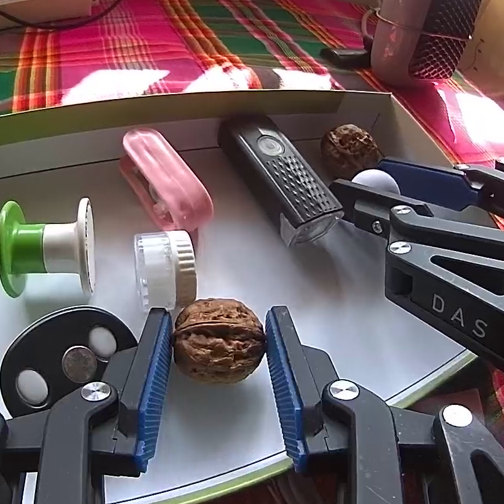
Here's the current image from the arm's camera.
Sliding the black disc straight sideways out of the frame, which way is the longer trip, right or left?
right

Told to pick the object farther left in the photo, which should the robot choose: the pink clip or the black disc?
the black disc

If the image is revealed gradually from the bottom up, which of the black disc or the pink clip appears last?
the pink clip

If a depth map placed the pink clip at the distance where the black disc really is, would the mapped distance for the pink clip be too high or too low?
too low

Which way should the pink clip slide to get farther from the centre of the photo, right or left?
left

If a scanner read this picture from top to bottom, which of the pink clip or the black disc would get scanned last?
the black disc

